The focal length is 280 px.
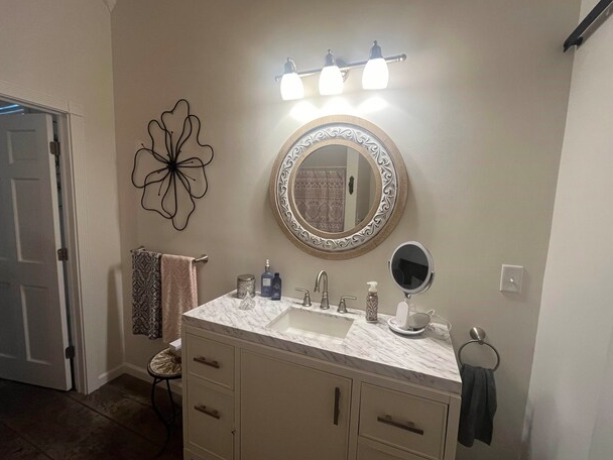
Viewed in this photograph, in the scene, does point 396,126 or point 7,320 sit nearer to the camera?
point 396,126

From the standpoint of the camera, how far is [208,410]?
4.39 ft

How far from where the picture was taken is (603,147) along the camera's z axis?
84 centimetres

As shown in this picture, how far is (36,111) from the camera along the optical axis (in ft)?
6.47

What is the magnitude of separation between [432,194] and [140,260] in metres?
1.92

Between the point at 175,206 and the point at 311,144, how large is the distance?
3.56 ft

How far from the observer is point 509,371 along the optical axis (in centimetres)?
122

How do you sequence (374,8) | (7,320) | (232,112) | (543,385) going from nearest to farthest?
(543,385)
(374,8)
(232,112)
(7,320)

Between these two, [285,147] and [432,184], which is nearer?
[432,184]

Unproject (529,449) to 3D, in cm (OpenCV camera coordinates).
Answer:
(95, 94, 117)

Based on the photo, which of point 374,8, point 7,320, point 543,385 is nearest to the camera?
point 543,385

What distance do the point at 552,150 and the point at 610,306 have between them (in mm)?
644

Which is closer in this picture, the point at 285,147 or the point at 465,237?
the point at 465,237

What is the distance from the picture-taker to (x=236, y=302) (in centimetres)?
154

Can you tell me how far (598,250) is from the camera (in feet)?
2.69

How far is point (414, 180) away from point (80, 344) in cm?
249

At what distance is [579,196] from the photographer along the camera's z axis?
950 mm

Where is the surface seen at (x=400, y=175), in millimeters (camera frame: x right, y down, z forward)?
(439, -255, 1301)

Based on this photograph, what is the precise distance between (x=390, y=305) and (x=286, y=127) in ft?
3.56

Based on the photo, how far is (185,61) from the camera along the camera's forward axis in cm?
182

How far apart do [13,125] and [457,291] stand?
2.88 metres

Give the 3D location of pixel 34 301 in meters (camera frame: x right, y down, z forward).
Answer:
(-1.95, 0.51, 2.05)

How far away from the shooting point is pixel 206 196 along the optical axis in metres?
1.83
